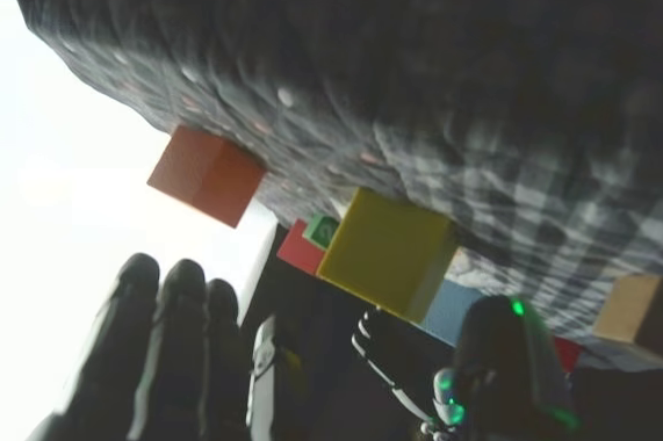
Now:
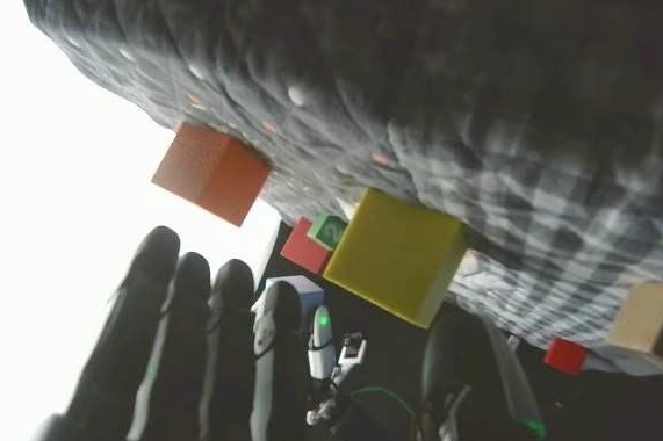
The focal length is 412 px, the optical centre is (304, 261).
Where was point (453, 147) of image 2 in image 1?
[436, 145]
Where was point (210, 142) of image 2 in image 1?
[205, 144]
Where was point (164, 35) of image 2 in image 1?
[157, 39]
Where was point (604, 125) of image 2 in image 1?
[578, 121]
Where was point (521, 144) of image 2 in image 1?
[500, 140]
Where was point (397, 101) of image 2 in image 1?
[382, 100]
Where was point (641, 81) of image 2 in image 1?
[611, 79]
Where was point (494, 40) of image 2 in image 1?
[473, 40]
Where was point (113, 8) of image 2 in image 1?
[108, 13]
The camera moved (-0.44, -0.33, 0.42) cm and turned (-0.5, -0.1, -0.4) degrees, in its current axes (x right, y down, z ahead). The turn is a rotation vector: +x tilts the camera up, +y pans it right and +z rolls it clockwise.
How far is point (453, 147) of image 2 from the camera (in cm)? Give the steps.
Match in image 1: (436, 145)
Lens distortion: small
Corrected for the turn = (436, 145) rotated by (0.5, 0.1, 0.4) degrees = (438, 142)
Parallax in x = 438 - 453 = -15 px
Pixels from centre = 438 - 304 = 134 px
Depth = (focal length * move right - pixels from centre * move ahead) / parallax = (412 * (-0.44) - 134 * 0.42) / (-15) = (-181.28 - 56.28) / (-15) = -237.56 / (-15) = 15.8 cm
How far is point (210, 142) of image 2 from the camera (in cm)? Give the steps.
Match in image 1: (205, 144)
Lens distortion: small
Corrected for the turn = (205, 144) rotated by (0.5, 0.1, 0.4) degrees = (206, 139)
Parallax in x = 206 - 210 = -4 px, too small to triangulate
Depth by eye ~ 35.8 cm
